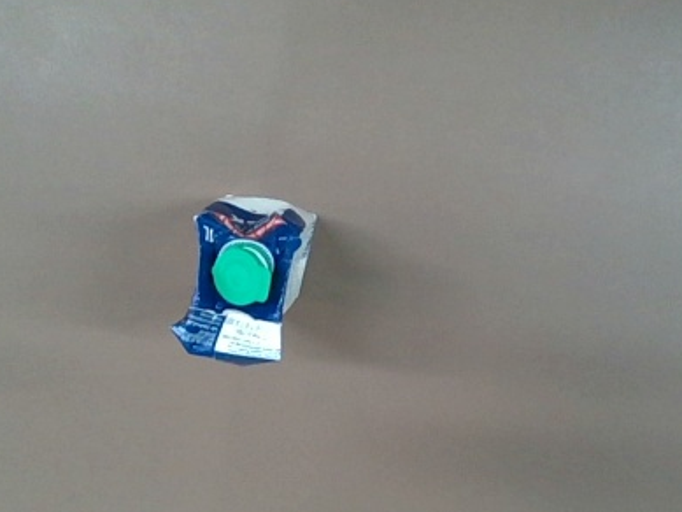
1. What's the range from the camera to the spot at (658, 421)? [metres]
0.575 m, roughly.
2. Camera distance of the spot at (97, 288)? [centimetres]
The spot at (97, 288) sits about 55.6 cm away.
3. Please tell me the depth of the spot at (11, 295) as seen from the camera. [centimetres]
The depth is 55.6 cm.
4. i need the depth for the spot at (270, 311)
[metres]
About 0.358 m from the camera.
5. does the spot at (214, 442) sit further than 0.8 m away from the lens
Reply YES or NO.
NO
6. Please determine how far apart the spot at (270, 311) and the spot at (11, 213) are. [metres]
Approximately 0.305 m.
